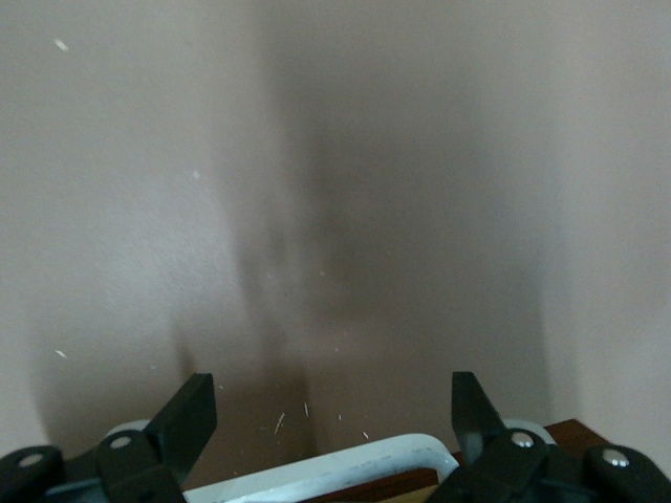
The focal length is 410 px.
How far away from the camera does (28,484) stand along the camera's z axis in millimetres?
94

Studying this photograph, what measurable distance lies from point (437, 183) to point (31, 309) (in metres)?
0.28

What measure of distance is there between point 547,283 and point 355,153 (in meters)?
0.18

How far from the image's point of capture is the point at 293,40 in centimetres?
26.3

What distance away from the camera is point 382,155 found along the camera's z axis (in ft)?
0.93

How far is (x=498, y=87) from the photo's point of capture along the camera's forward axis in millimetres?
288

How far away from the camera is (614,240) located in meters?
0.32

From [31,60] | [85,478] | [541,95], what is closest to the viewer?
[85,478]

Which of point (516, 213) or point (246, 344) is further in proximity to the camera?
point (516, 213)

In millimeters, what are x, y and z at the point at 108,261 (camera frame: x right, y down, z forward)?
(-149, 3, 262)

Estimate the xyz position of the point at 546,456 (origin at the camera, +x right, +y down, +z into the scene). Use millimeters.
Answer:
(52, 50, 100)

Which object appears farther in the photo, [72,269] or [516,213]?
[516,213]

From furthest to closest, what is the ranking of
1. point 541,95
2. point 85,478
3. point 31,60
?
point 541,95
point 31,60
point 85,478

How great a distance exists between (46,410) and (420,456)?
0.25 metres

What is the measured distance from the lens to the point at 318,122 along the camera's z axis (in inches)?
10.72

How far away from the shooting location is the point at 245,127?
0.27m

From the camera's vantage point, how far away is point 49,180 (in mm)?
250

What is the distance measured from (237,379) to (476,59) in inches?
11.07

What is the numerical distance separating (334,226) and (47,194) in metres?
0.18

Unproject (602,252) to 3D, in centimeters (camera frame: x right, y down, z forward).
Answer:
(20.8, -0.3, 31.9)

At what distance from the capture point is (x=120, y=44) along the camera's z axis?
0.809ft

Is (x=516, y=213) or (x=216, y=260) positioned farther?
(x=516, y=213)

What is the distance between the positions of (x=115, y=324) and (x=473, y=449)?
0.781 ft
